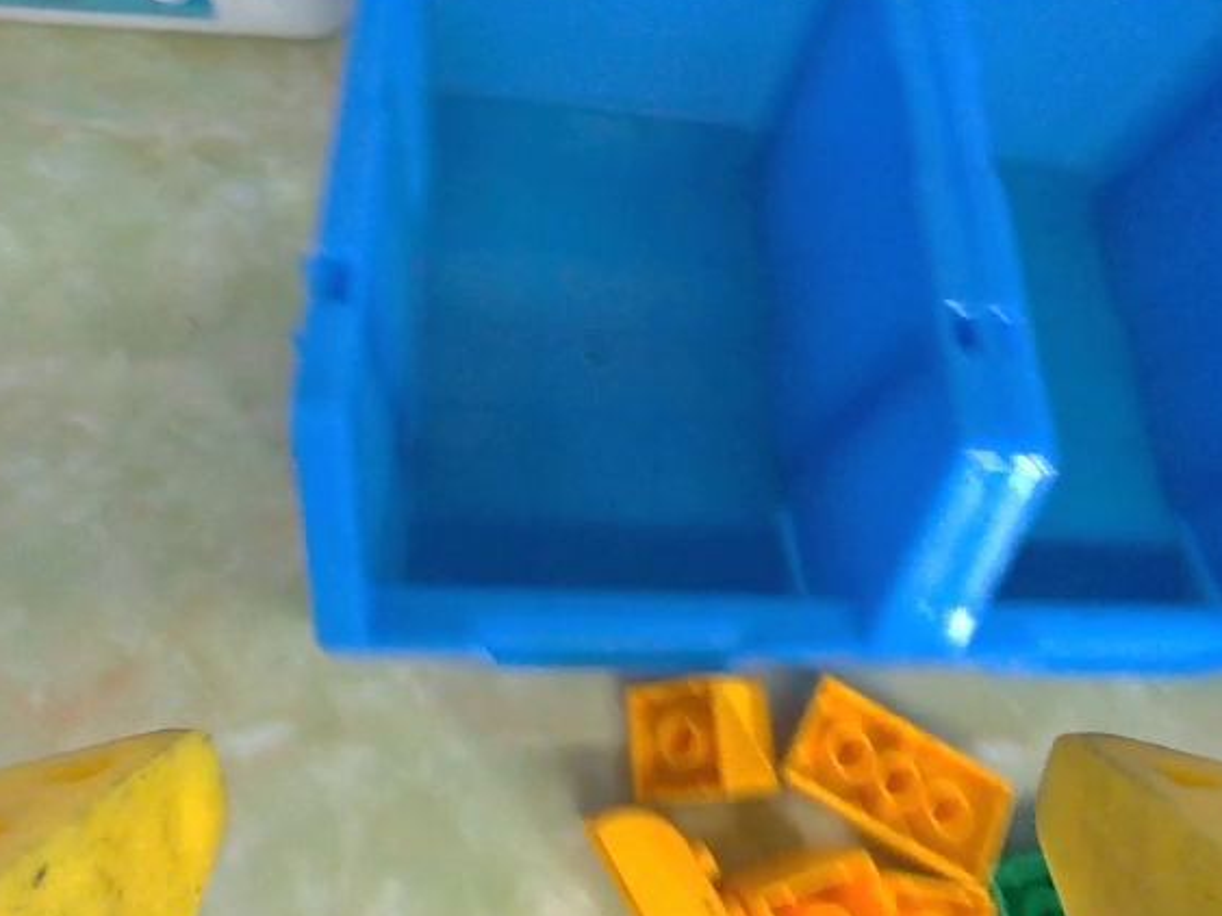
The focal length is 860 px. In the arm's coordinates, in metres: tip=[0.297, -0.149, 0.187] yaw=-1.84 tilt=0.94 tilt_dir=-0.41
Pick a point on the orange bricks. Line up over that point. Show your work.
Orange bricks: at (880, 771)
Spot straight below the gripper: (519, 786)
Gap right in the picture ≈ 0.104 m
Gap up in the picture ≈ 0.006 m
Picture right, in the arm's axes = (cos(yaw), sin(yaw)) = (cos(-1.84), sin(-1.84)) = (-0.266, -0.964)
Picture up, in the arm's axes = (-sin(yaw), cos(yaw)) = (0.964, -0.266)
Move = gap right × picture right + gap up × picture up = 0.104 × (-0.266, -0.964) + 0.006 × (0.964, -0.266) = (-0.022, -0.102) m
Goal = tip + move = (0.297, -0.149) + (-0.022, -0.102) = (0.275, -0.251) m
Length of the move = √((-0.022)² + (-0.102)²) = 0.104 m
Lined up to begin with (within 0.02 m)? 0.104 ≥ 0.02, so no
